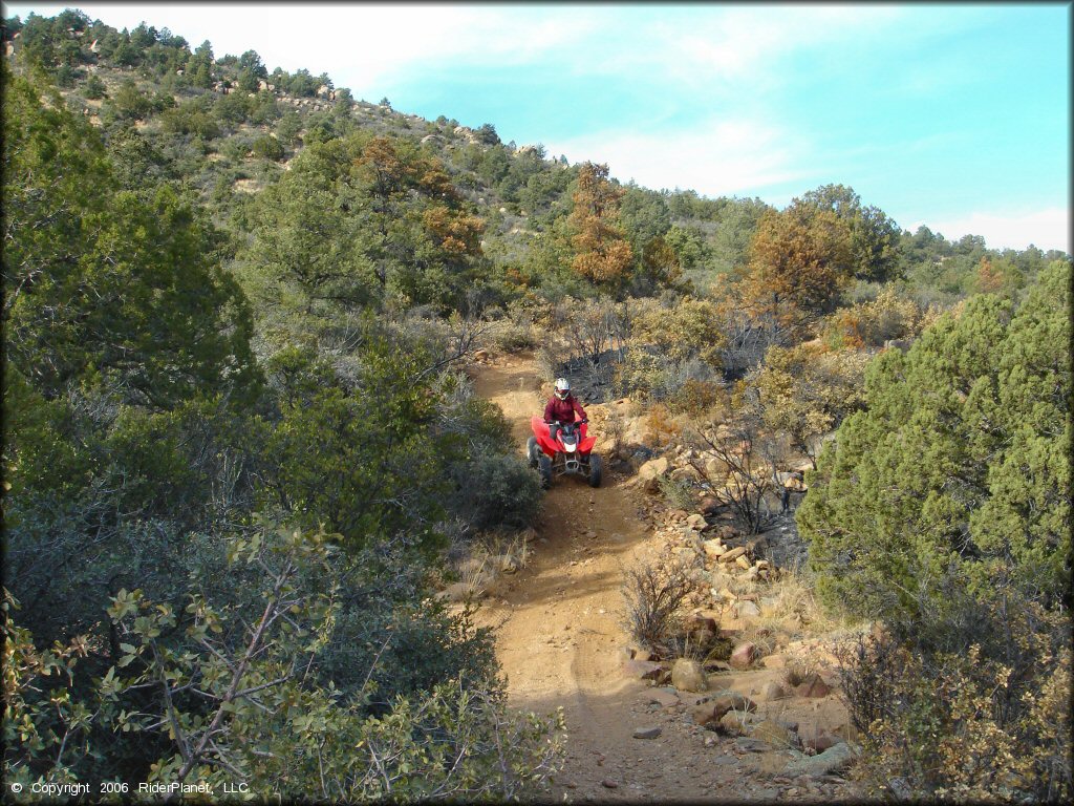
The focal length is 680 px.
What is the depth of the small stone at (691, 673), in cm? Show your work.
Endpoints: (670, 675), (706, 675)
Actual size ≈ 31.0 cm
Apparent size = 706 - 670 = 36 px
Distance from the camera = focal length * actual size / apparent size = 680 * 31.0 / 36 = 585.6 cm
